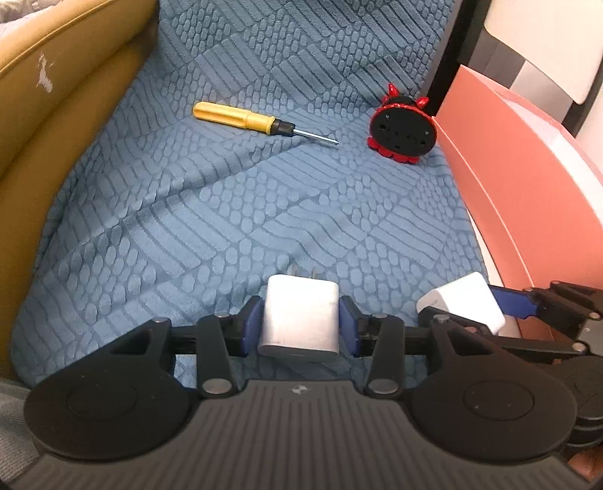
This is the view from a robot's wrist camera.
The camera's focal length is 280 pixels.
For this image, determine the depth of the small white plastic wall charger at (299, 318). Answer in a sentence.
=> The distance from the camera to the small white plastic wall charger at (299, 318) is 13.5 centimetres.
In this picture, how far from the camera is the quilted blue blanket at (245, 226)? Answer in a sentence.
=> Along the camera's viewing axis, the quilted blue blanket at (245, 226) is 21.7 centimetres out.
Give me the range from the camera to the spot at (280, 62). Answer in a sentence.
=> The camera is separated from the spot at (280, 62) by 30.2 centimetres.
In this picture, how far from the camera is the yellow-handled screwdriver at (245, 120)? Answer in a sentence.
=> Relative to the camera, the yellow-handled screwdriver at (245, 120) sits at a depth of 28.6 centimetres.
Say the depth of the spot at (208, 341). Answer in a sentence.
=> The range from the camera to the spot at (208, 341) is 8.2 centimetres.
What is the distance between the camera and the round red-and-black toy at (401, 130)? Answer in a sentence.
=> From the lens, the round red-and-black toy at (401, 130) is about 28.0 centimetres away.
How far off is the spot at (306, 108) from whoever took this picture? Answer in a sentence.
=> Relative to the camera, the spot at (306, 108) sits at a depth of 34.3 centimetres.
How much distance separates the camera from the spot at (145, 210)? Answer in a sentence.
=> In camera coordinates, the spot at (145, 210) has a depth of 20.2 centimetres.
